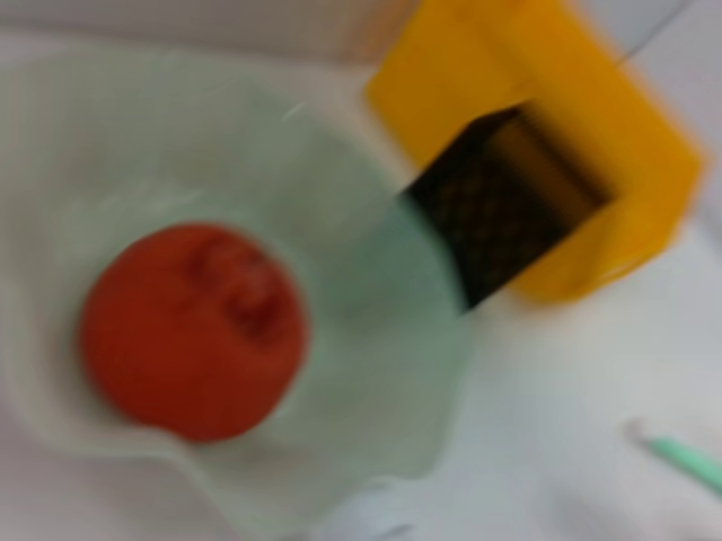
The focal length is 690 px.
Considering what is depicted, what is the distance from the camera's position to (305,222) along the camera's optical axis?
1.220ft

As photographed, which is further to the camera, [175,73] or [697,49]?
[697,49]

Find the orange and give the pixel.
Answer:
[192,327]

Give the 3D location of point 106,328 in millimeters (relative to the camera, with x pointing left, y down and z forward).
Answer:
(87, 19, 244)

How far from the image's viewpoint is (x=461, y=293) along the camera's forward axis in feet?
1.235

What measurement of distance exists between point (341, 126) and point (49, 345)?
0.909 feet

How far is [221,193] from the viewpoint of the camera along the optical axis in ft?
1.198

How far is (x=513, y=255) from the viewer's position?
35.5cm

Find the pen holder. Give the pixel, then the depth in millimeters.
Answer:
(502, 214), 355 millimeters

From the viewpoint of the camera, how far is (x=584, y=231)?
40.5 cm

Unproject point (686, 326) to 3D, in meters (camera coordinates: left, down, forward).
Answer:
(-0.305, 0.048, 0.636)

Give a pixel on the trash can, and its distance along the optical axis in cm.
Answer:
(587, 102), 51.9 cm

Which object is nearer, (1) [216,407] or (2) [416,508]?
(1) [216,407]

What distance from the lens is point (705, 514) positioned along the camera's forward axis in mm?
467

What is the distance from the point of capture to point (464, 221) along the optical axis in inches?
14.35

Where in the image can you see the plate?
[372, 282]

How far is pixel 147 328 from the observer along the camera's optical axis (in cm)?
24.2

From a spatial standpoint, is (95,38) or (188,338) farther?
(95,38)

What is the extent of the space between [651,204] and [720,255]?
12.73 inches

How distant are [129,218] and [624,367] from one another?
0.381 metres

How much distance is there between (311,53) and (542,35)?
18.0 centimetres
